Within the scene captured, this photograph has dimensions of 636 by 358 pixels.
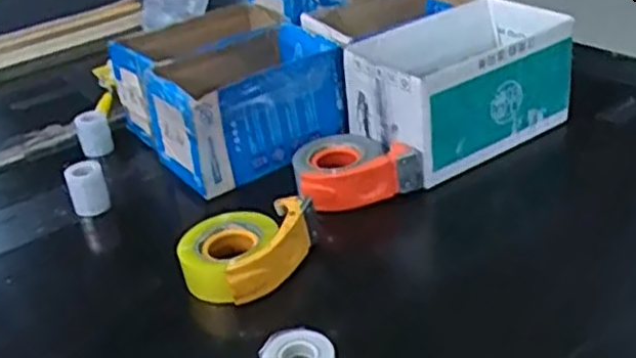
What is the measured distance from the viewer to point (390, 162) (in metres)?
1.002

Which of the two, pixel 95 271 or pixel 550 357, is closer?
pixel 550 357

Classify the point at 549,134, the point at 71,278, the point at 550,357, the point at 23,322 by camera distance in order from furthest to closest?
the point at 549,134
the point at 71,278
the point at 23,322
the point at 550,357

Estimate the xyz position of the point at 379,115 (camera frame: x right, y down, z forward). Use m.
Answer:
(0.086, -0.090, 1.046)

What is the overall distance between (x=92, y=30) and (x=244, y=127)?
845mm

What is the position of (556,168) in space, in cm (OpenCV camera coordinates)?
(34.7, -1.6, 109.6)

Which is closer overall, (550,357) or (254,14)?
(550,357)

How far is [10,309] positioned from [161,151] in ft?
1.116

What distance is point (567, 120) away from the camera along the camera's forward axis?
3.793ft

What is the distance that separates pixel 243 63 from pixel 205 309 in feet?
1.524

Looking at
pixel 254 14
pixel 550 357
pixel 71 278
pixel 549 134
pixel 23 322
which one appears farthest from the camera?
pixel 254 14

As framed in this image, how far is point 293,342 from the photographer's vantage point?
2.297 feet

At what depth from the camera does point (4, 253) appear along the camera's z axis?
101.2 cm

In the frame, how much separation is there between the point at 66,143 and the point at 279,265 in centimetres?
55.2

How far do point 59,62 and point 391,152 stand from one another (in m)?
0.965

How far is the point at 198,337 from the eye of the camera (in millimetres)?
795

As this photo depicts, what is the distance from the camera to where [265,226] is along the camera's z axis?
877 millimetres

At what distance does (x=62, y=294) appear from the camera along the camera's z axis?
974 millimetres

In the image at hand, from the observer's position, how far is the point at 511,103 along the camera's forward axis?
1.069 m

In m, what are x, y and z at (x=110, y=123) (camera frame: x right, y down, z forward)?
(-0.353, -0.095, 1.250)

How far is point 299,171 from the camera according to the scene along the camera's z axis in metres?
1.034

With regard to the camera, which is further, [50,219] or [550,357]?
[50,219]

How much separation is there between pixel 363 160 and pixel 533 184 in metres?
0.255
